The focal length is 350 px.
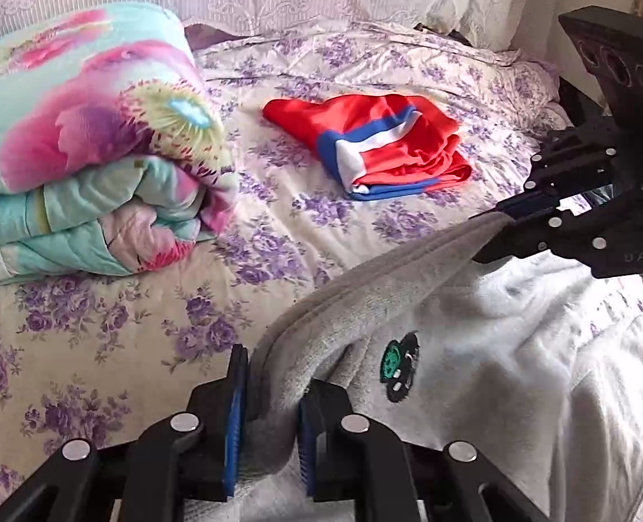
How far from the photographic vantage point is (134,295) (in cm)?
21.5

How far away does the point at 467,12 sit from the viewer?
0.594 metres

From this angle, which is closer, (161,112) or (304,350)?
(304,350)

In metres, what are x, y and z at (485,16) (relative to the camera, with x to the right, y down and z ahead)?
(0.413, -0.568, 0.611)

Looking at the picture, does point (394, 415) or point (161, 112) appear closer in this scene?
point (394, 415)

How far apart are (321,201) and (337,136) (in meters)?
0.080

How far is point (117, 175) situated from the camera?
0.614ft

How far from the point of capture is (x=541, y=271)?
0.999 ft

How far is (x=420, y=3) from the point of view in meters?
0.537

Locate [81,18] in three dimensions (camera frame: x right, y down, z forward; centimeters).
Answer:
(-28.5, -31.6, 28.3)

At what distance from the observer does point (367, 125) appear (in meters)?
0.408

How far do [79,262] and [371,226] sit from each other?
252 mm

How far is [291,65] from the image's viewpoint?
50.9cm

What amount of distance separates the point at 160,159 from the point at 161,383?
0.451 feet

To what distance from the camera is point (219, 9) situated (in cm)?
46.4

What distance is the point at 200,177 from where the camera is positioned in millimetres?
216

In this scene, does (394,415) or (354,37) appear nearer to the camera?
(394,415)

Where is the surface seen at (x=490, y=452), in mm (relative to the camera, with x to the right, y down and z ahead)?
(105, 111, 168)

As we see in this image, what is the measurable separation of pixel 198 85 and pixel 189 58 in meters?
0.099

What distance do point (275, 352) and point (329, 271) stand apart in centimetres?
18.7

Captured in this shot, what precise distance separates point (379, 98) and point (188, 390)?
421 mm

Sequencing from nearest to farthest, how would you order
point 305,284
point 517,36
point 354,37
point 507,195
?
point 305,284
point 507,195
point 354,37
point 517,36

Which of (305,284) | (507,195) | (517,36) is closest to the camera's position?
(305,284)
